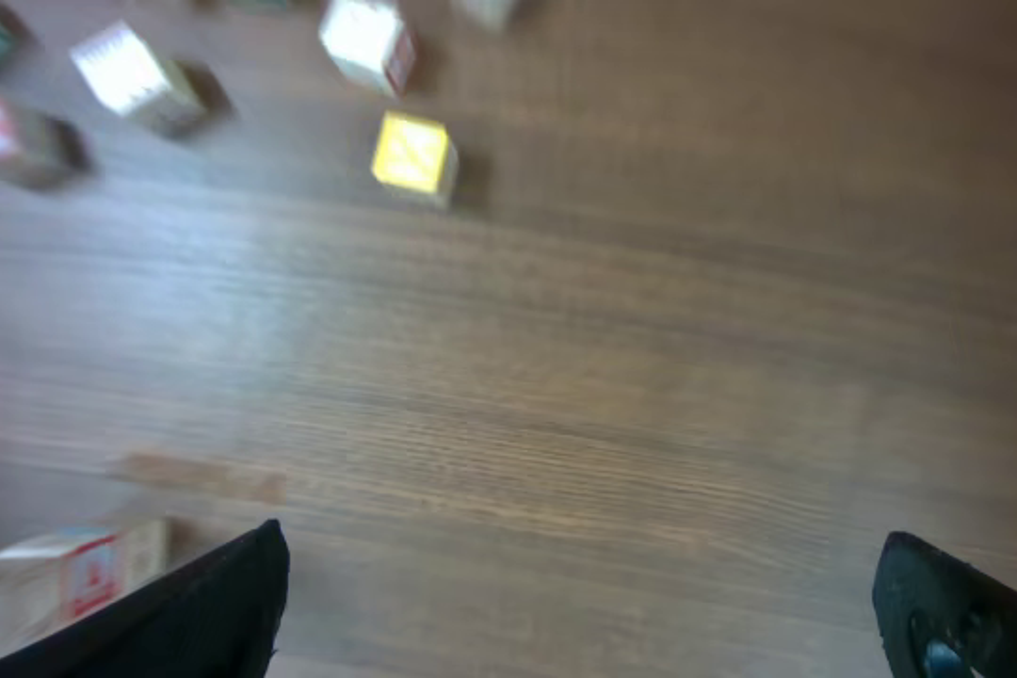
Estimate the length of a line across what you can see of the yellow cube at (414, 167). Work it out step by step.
Actual size ~ 3.7 cm
Opposite edges: (408, 195), (426, 121)
Size in the image = sqrt((426 - 408)**2 + (195 - 121)**2) = 76 px
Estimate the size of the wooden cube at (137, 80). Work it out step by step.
Actual size ~ 7.2 cm
Opposite edges: (85, 41), (193, 123)
Size in the image = sqrt((193 - 85)**2 + (123 - 41)**2) = 136 px
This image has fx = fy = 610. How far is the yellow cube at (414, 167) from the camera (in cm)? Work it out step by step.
Depth = focal length * actual size / size in the image = 610 * 3.7 / 76 = 29.7 cm
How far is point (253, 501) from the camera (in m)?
0.312
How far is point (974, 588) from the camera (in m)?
0.073
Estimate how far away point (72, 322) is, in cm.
31.5
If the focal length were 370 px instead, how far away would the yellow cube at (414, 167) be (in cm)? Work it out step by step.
Depth = focal length * actual size / size in the image = 370 * 3.7 / 76 = 18.0 cm
